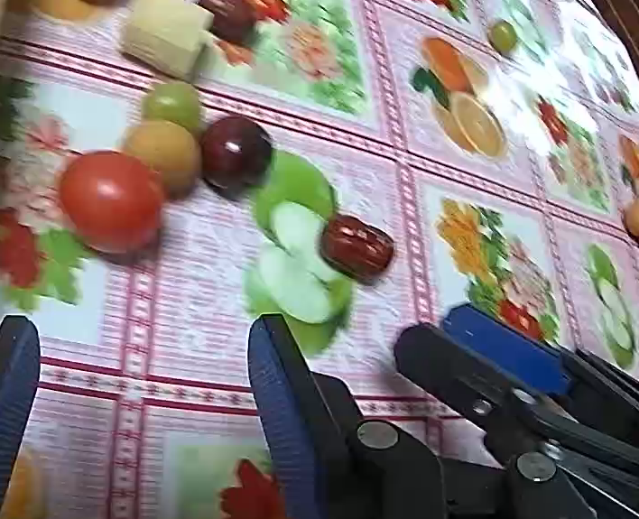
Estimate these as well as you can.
point-to-point distance the point at (x=301, y=369)–the brownish round fruit located at (x=166, y=152) - 10.3 centimeters
real distance the green grape located at (x=172, y=103) to the smooth red tomato located at (x=112, y=200) - 5.4 centimeters
lens-to-point at (x=161, y=384) distance - 16.9 centimeters
